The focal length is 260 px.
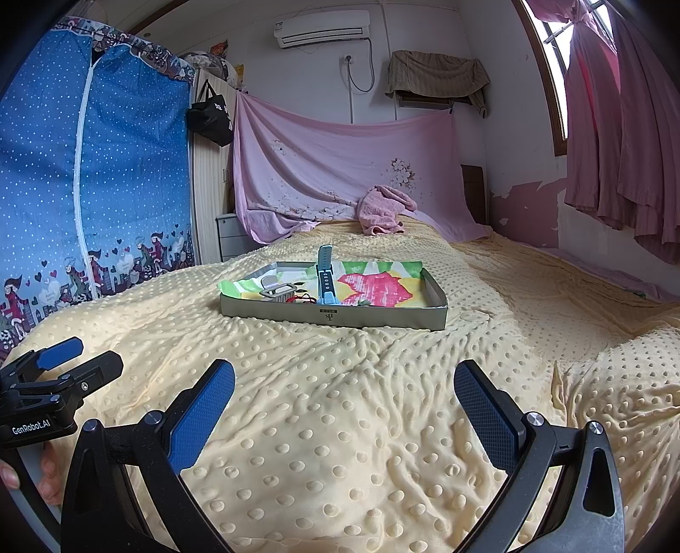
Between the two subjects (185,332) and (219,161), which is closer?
(185,332)

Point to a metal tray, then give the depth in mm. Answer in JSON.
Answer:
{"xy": [340, 316], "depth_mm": 354}

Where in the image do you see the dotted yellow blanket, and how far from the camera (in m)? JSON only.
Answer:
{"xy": [340, 425], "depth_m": 0.188}

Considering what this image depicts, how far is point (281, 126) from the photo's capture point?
1686 millimetres

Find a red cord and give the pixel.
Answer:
(302, 298)

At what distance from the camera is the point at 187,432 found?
6.4cm

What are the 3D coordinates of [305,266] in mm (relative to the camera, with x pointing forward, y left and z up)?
(604, 85, 48)

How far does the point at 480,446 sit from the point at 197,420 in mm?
201

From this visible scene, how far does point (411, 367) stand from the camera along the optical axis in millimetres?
256

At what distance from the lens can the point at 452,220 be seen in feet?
5.314

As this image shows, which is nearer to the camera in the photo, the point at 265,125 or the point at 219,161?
the point at 219,161

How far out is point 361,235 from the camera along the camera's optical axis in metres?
1.353

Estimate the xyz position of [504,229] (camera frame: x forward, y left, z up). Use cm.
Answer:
(153.2, -112.6, 39.5)

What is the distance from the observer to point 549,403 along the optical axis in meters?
0.194

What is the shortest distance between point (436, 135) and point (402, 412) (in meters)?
2.021

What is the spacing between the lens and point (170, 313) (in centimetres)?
36.8

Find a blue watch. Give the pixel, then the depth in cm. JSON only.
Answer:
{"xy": [326, 275], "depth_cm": 38.8}

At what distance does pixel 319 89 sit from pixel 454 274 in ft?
6.286

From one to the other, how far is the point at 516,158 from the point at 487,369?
1.612m

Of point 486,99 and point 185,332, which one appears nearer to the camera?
point 185,332

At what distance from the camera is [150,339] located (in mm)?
287

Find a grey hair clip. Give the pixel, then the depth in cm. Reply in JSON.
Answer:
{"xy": [276, 291], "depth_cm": 41.1}
